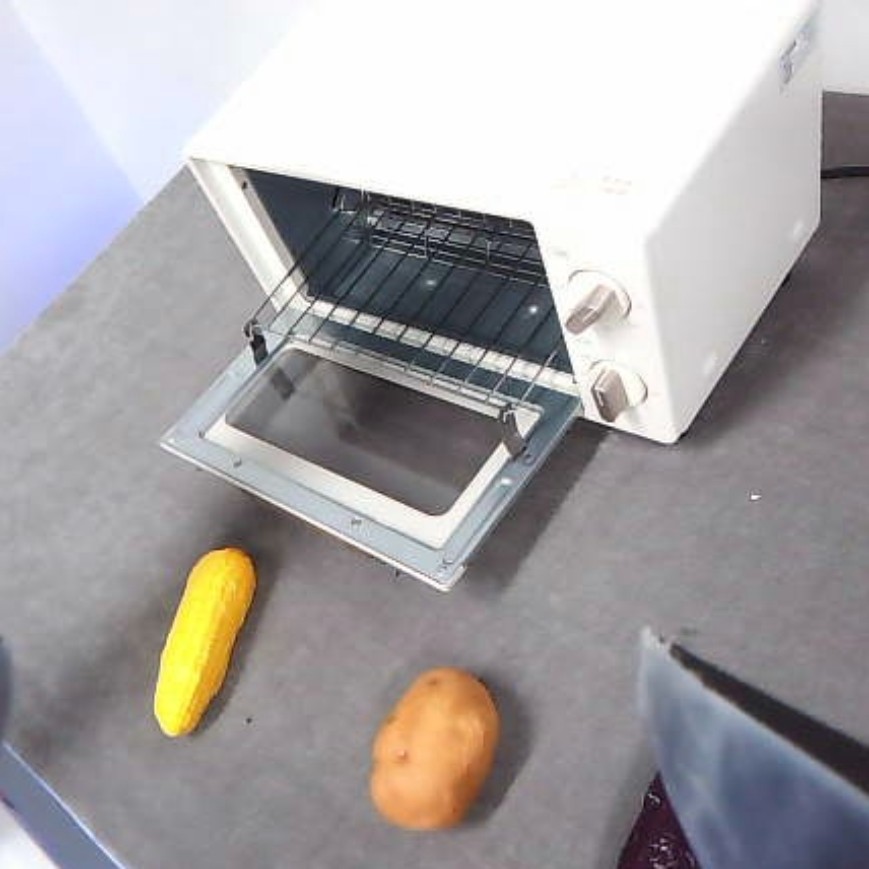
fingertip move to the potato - Right 5 cm, down 24 cm and forward 29 cm.
